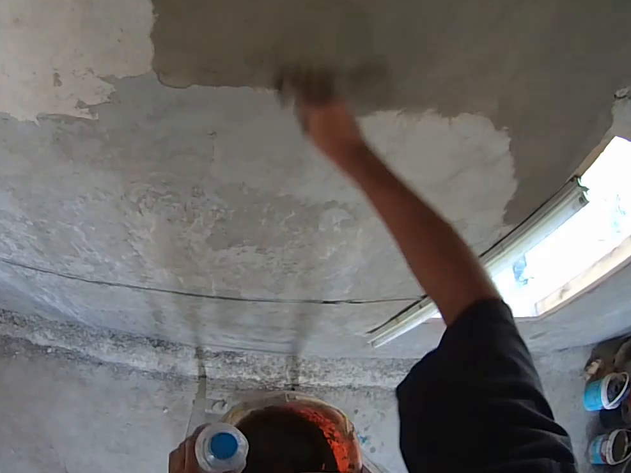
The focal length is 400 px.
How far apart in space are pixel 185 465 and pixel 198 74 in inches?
21.23

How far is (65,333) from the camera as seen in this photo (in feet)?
6.474

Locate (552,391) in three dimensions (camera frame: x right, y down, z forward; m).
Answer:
(1.959, 1.227, 2.560)

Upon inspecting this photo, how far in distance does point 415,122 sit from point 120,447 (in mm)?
2229

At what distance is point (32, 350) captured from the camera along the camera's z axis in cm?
188.7

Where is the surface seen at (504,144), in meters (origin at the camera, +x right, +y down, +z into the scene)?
(0.362, -0.161, 0.666)

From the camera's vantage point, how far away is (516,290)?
6.133 ft

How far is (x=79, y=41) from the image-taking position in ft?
1.434

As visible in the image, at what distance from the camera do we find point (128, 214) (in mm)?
864

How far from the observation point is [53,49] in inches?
17.24

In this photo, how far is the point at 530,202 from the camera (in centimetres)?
83.5

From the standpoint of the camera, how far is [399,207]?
1.501 feet

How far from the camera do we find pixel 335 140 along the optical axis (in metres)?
0.484

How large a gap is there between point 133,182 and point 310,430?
0.631 meters

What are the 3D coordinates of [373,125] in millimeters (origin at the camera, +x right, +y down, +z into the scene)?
(100, -179, 629)
